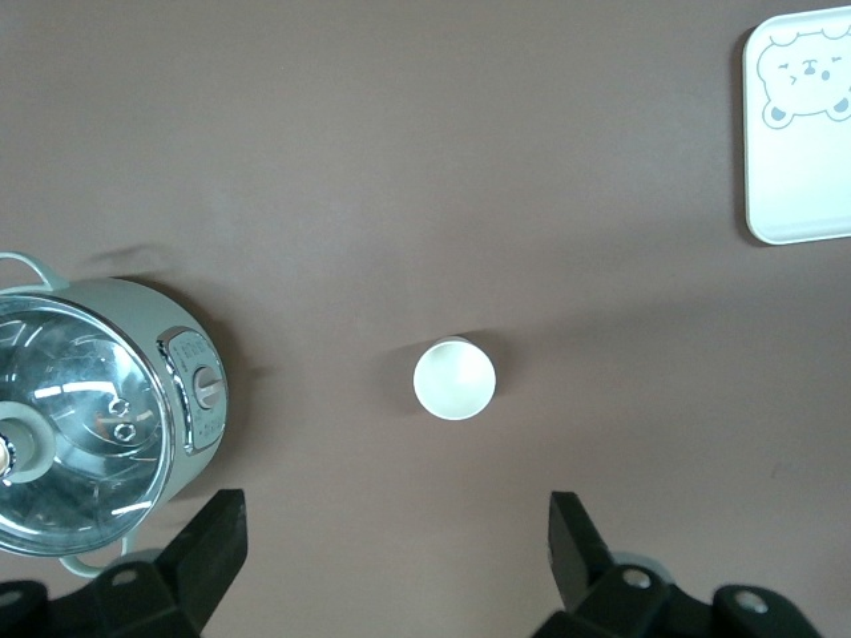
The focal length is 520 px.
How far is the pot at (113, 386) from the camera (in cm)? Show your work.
Real size ≈ 24.4 cm
Edge pixels: (113, 279), (113, 541)
Size in pixels = 541 - 279 = 262 px
Depth = focal length × real size / size in pixels = 520 × 24.4 / 262 = 48.4 cm
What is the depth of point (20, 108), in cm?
53.6
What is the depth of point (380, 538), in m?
0.60
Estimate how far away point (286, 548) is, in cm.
60.9
